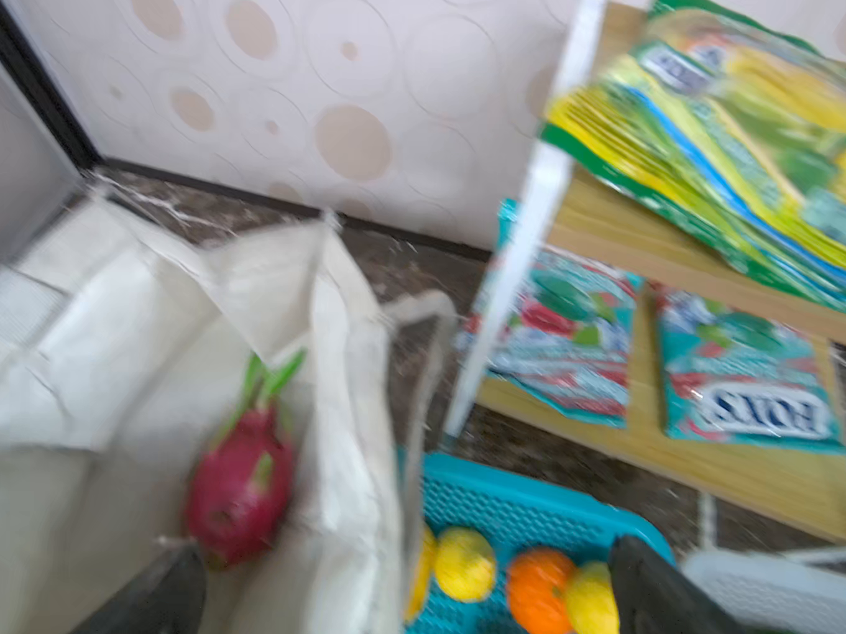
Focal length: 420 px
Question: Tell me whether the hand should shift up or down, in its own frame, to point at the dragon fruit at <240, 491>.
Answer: Down

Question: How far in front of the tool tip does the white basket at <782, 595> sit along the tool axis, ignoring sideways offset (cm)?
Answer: 14.3 centimeters

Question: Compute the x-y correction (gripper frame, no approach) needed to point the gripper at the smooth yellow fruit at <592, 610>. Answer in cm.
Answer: Right 13.9 centimeters and down 23.0 centimeters

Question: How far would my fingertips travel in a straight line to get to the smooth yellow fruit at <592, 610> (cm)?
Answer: 29.6 centimeters

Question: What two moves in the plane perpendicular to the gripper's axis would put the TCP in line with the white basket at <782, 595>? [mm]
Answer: Right 306 millimeters and down 248 millimeters

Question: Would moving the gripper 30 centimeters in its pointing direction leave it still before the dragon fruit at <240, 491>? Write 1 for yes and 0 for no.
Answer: 0

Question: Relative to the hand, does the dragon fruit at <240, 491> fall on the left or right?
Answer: Left

